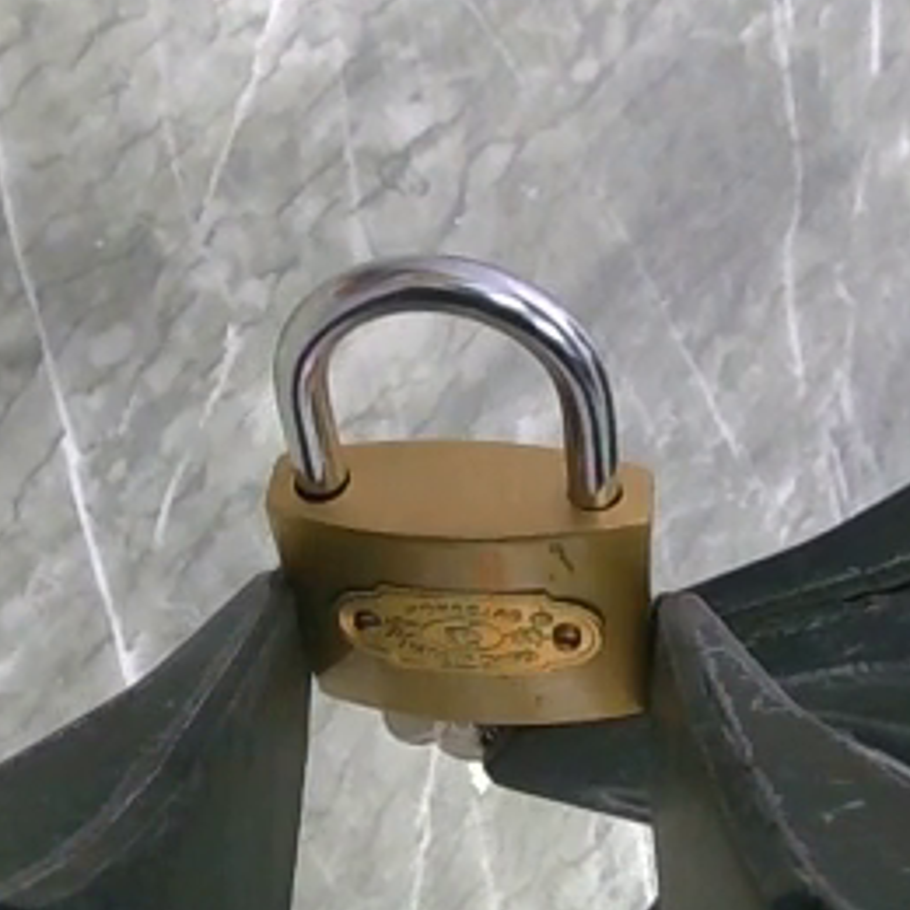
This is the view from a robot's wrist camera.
- the steel shackle at [460, 288] to the small brass padlock at [467, 579] straight line: 1.1 inches
- the small brass padlock span across: 1.5 inches
